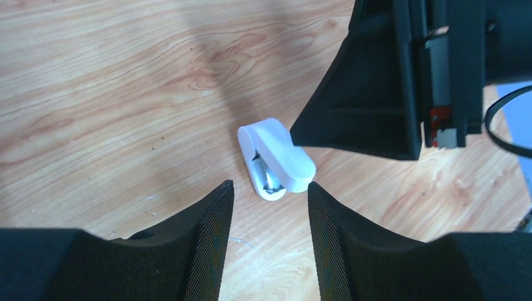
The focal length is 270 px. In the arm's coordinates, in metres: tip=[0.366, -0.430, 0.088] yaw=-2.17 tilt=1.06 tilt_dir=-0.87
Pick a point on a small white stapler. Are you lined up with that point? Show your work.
Small white stapler: at (281, 167)
Spot straight below the gripper: (229, 186)
Error right in the image ≈ 0.020 m
Error up in the image ≈ 0.013 m
Image right, in the arm's axes = (cos(yaw), sin(yaw)) = (cos(-2.17), sin(-2.17)) = (-0.564, -0.826)
Image up, in the arm's axes = (-sin(yaw), cos(yaw)) = (0.826, -0.564)
Move = error right × image right + error up × image up = 0.020 × (-0.564, -0.826) + 0.013 × (0.826, -0.564) = (-0.001, -0.024) m
Goal = tip + move = (0.366, -0.430) + (-0.001, -0.024) = (0.365, -0.454) m
Distance to move = √((-0.001)² + (-0.024)²) = 0.024 m
Lined up (within 0.02 m)? 0.024 ≥ 0.02, so no
